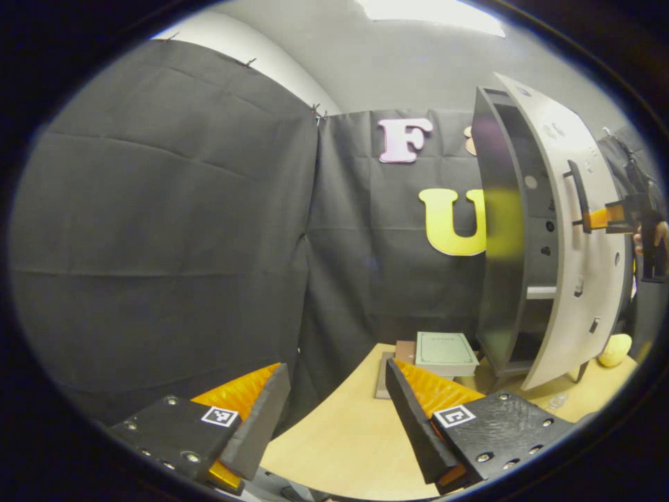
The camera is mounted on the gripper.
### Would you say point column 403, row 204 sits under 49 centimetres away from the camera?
No

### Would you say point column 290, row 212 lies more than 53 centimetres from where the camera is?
Yes

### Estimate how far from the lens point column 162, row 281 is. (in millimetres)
Depth: 477 millimetres.

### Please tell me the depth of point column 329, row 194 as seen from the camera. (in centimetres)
Approximately 106.0 centimetres.

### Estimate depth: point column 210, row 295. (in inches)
Roughly 24.1 inches.

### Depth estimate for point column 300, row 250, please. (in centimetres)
About 103.1 centimetres.

